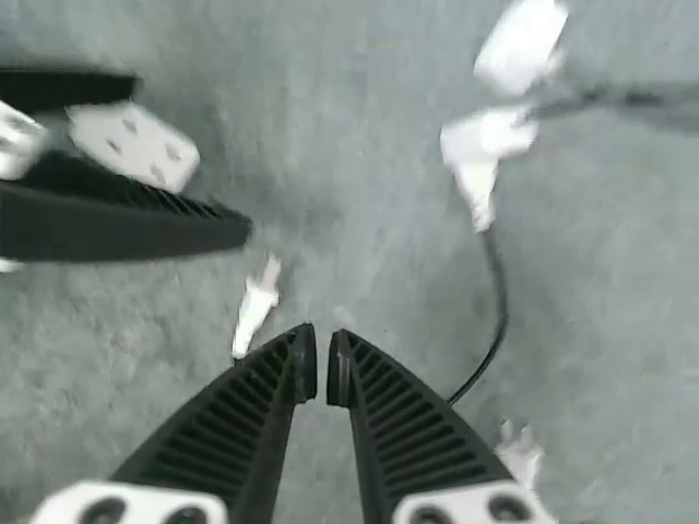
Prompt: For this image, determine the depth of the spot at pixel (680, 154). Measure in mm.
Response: 326 millimetres

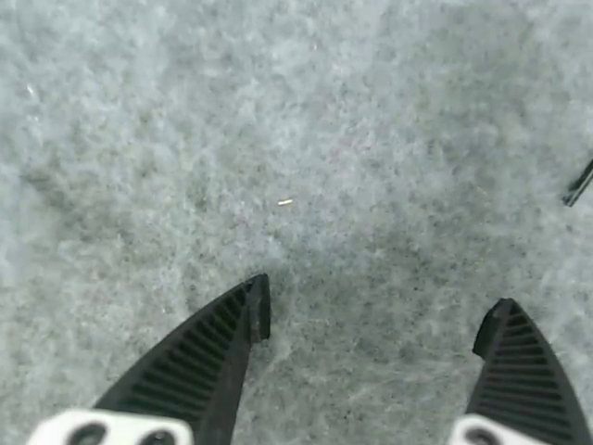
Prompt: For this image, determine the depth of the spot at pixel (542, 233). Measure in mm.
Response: 137 millimetres

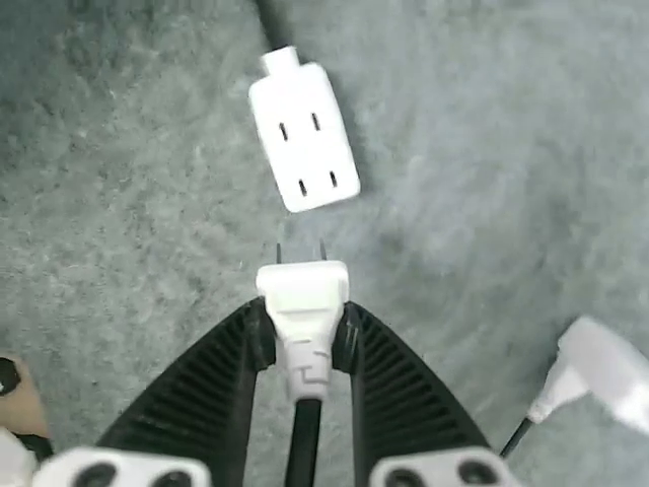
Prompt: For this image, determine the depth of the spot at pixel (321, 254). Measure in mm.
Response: 208 millimetres

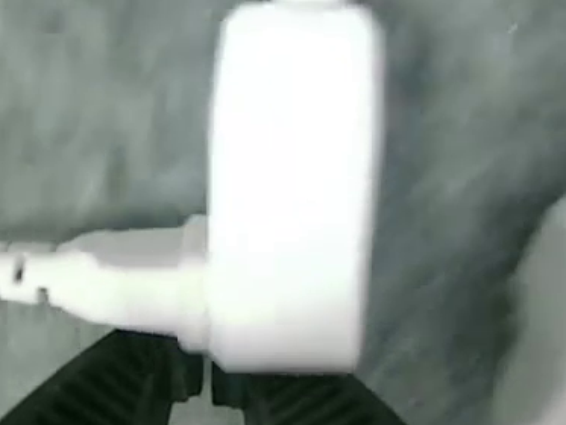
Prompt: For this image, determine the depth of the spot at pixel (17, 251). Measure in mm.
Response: 112 millimetres

